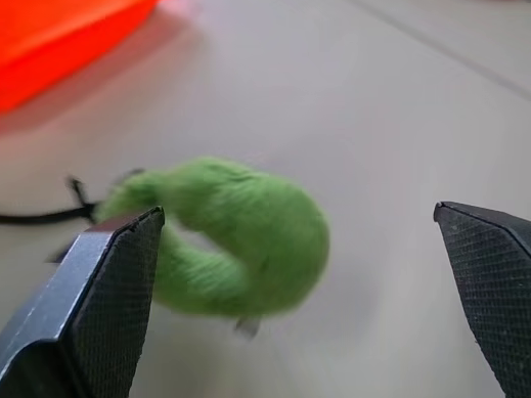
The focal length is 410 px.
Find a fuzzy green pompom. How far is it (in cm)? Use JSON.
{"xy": [267, 227], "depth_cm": 10.3}
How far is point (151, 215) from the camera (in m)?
0.098
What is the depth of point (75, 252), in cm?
7.1
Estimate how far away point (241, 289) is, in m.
0.118
